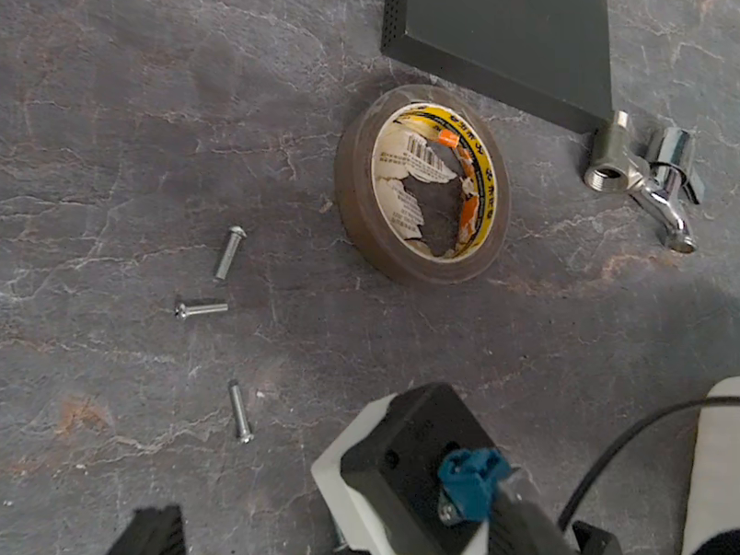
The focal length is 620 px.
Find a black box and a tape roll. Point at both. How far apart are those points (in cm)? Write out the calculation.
Black box: at (494, 11), depth ≈ 36.2 cm
Tape roll: at (421, 164), depth ≈ 32.6 cm
Offset across the image ≈ 9.9 cm
Depth offset = 36.2 - 32.6 = 3.6 cm
Total distance = √(offset across the image² + depth offset²) = √(9.9² + 3.6²) = 10.5 cm
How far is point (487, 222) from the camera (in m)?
0.330
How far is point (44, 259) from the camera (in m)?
0.244
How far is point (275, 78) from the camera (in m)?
0.313
